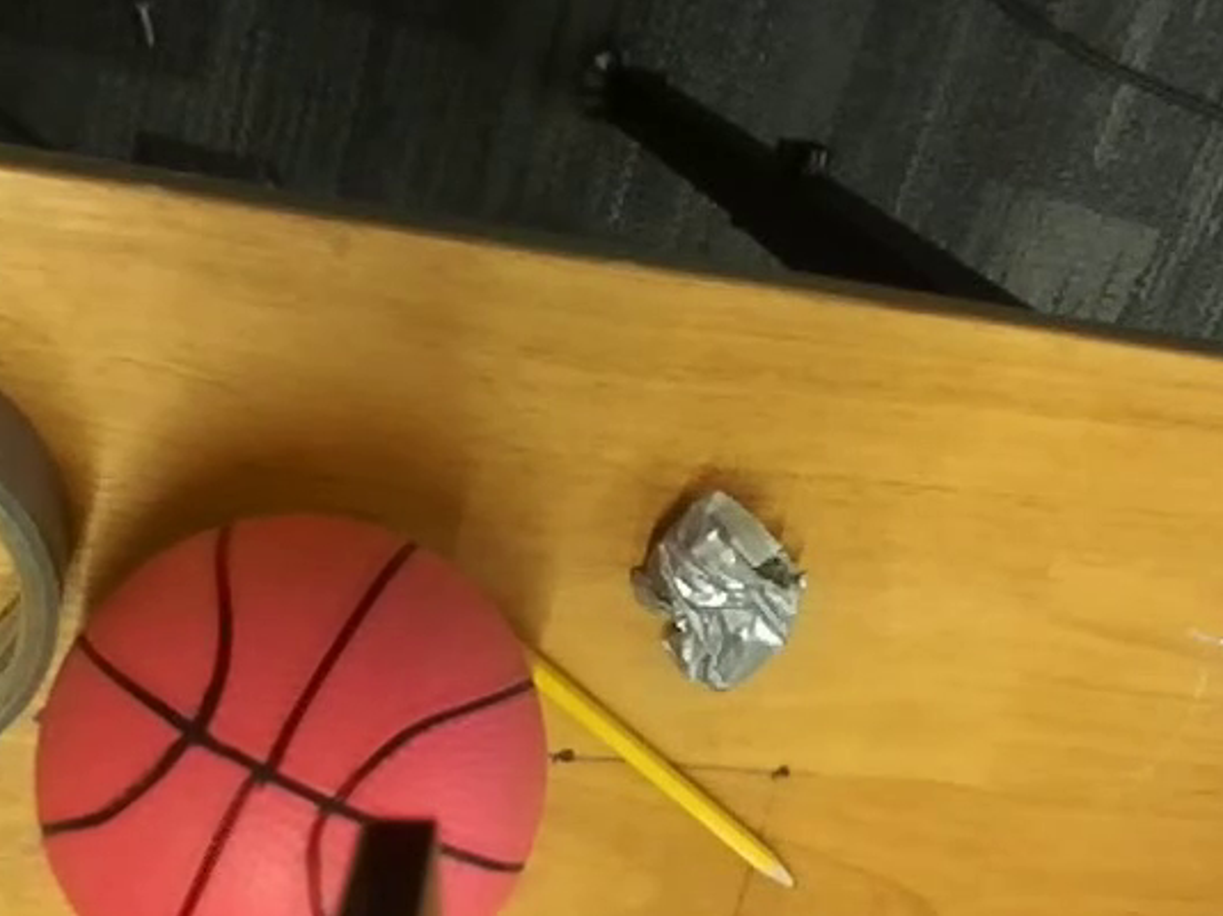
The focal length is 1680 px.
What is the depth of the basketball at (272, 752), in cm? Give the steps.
Physical span ≈ 11.5 cm
Edges: (35, 781), (544, 719)
Apparent span = √((544 - 35)² + (781 - 719)²) = 513 px
Depth = focal length · physical span / apparent span = 1680 · 11.5 / 513 = 37.7 cm
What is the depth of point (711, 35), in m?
1.297
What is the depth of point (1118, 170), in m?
1.420
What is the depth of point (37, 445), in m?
0.407
